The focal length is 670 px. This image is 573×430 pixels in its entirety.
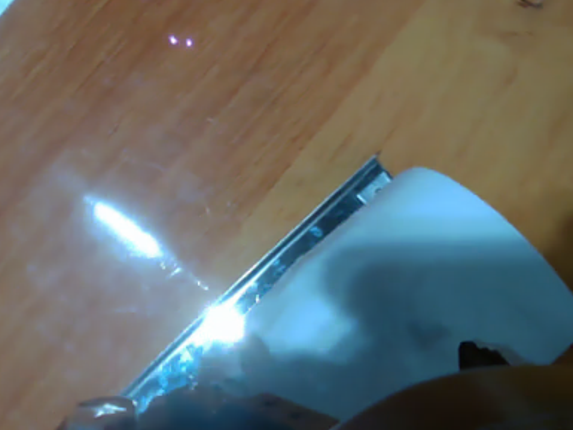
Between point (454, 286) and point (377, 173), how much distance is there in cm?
11.8

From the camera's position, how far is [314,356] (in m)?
0.234

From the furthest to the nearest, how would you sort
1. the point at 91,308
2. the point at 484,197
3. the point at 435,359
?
the point at 484,197, the point at 91,308, the point at 435,359

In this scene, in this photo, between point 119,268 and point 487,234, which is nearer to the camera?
point 487,234

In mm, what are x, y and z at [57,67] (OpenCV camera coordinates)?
(-117, -76, 337)

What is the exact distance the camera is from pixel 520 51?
361 mm

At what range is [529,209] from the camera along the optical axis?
356 millimetres

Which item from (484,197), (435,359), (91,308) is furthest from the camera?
(484,197)

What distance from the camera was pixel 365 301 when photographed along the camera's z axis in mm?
238

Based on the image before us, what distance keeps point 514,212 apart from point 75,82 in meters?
0.234

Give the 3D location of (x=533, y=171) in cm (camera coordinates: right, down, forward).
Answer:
(12.6, -2.2, 35.7)

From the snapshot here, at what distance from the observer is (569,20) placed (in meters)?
0.364

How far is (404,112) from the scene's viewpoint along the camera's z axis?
1.157 feet

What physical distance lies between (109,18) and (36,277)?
138mm

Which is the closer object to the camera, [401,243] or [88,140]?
[401,243]

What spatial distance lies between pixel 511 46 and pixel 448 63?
0.034m

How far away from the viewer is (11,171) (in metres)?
0.332

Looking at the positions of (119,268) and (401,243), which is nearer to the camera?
(401,243)

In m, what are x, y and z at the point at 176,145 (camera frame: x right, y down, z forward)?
(-0.056, -0.036, 0.341)

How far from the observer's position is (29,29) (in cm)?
33.7

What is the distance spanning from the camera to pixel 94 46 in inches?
13.38

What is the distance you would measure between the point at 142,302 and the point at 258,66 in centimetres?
13.5

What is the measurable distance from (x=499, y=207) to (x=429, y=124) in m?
0.055
